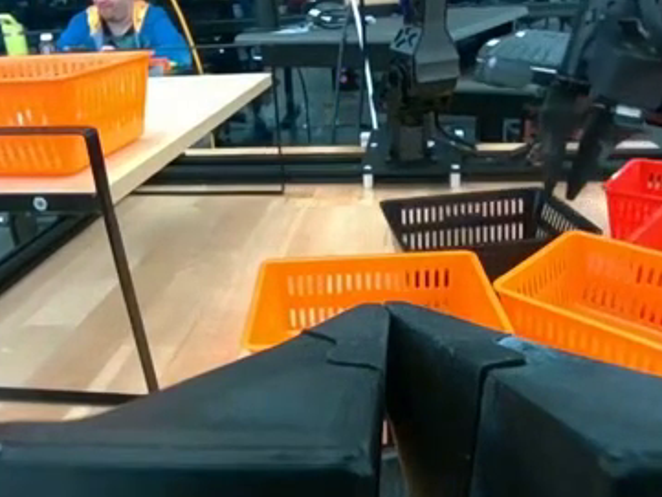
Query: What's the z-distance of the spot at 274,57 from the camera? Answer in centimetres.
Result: 117.0
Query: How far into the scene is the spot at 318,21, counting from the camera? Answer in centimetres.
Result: 127.3
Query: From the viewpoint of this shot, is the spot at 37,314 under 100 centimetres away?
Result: Yes.
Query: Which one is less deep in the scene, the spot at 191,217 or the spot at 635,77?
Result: spot at 635,77
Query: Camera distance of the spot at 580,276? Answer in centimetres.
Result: 45.3
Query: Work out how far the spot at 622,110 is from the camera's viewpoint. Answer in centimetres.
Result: 45.6
